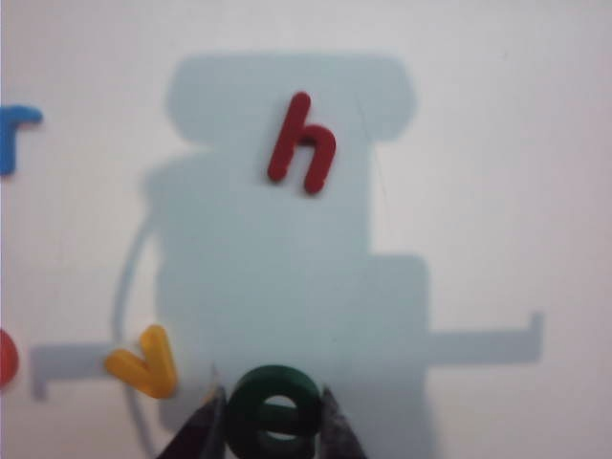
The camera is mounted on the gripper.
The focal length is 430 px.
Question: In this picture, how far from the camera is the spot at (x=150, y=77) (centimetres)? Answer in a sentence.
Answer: It's about 15.1 cm away.

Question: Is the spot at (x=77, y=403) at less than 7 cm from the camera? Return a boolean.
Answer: False

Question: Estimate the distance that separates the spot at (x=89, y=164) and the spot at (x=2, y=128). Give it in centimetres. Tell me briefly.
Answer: Close to 2.9 cm.

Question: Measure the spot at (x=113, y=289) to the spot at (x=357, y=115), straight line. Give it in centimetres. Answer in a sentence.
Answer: It comes to 10.7 cm.

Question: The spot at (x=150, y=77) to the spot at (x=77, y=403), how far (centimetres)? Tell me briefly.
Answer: Close to 11.9 cm.

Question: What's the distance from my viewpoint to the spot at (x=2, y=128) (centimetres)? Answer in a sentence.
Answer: The depth is 14.4 cm.

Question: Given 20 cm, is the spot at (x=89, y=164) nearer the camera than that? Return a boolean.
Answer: True

